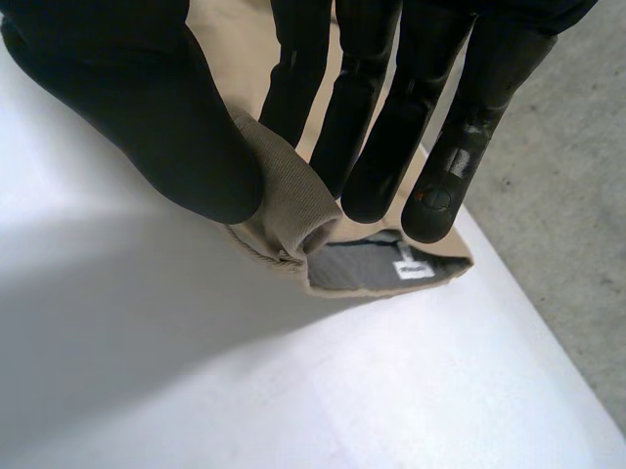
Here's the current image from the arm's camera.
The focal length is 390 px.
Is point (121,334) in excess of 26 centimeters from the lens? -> no
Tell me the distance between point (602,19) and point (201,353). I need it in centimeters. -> Somewhere around 67.4 centimeters.
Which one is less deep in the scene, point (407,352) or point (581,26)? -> Closer: point (407,352)
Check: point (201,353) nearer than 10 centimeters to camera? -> no
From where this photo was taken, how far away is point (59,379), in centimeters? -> Depth: 12.6 centimeters.
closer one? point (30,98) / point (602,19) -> That's point (30,98).
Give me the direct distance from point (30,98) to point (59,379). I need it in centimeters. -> Straight line: 13.2 centimeters.
